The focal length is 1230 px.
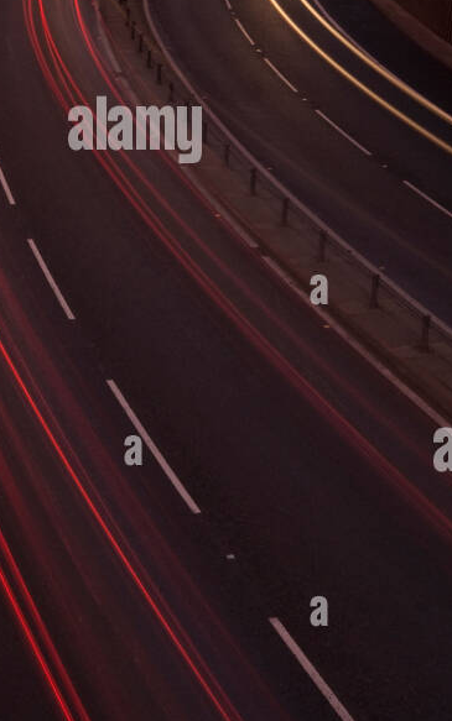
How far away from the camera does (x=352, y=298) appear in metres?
21.8

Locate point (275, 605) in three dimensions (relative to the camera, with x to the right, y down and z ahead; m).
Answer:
(0.54, 2.73, 14.47)

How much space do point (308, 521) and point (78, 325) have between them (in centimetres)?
604

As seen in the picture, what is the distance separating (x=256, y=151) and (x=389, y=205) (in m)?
4.21

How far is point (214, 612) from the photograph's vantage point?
14.3m

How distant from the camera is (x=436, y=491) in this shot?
1685cm

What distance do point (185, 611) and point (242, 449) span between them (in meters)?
3.41

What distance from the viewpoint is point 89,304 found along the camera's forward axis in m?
20.9

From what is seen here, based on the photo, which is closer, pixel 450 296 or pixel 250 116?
pixel 450 296

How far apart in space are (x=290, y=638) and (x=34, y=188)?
14323 millimetres

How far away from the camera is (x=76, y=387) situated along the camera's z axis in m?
18.5

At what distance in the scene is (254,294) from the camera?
2179 centimetres

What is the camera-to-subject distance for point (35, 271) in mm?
21988

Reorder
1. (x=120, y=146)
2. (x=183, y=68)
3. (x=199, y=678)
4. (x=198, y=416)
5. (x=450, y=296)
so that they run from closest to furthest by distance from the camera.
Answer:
(x=199, y=678)
(x=198, y=416)
(x=450, y=296)
(x=120, y=146)
(x=183, y=68)

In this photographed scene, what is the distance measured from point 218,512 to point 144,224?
969 cm

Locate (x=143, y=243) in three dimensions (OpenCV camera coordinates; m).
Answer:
(-1.59, -2.25, 23.52)

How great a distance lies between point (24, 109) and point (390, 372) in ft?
49.1

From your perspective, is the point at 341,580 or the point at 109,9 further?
the point at 109,9

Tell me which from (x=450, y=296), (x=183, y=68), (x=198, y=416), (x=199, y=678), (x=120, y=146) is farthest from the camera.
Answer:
(x=183, y=68)

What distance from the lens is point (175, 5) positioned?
42.2 meters

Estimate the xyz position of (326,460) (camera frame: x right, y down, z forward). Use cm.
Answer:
(135, 133, 1722)

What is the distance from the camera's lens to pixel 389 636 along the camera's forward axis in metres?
14.2

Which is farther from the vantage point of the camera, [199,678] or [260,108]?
[260,108]
